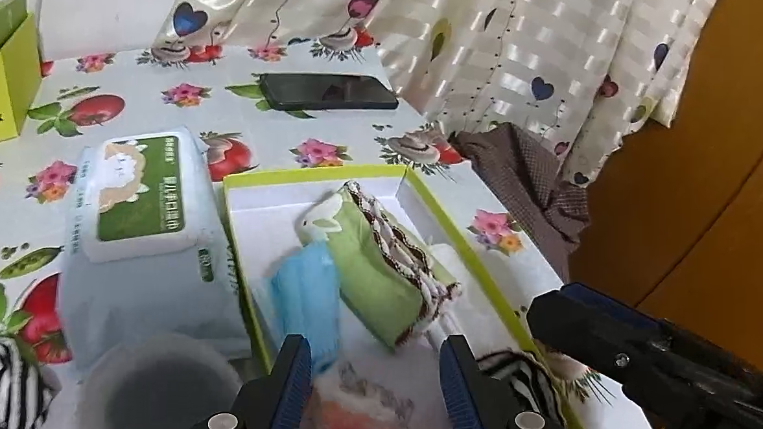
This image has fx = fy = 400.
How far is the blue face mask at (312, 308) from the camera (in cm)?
21.1
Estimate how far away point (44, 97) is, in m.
0.323
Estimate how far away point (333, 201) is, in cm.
26.8
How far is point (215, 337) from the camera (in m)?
0.183
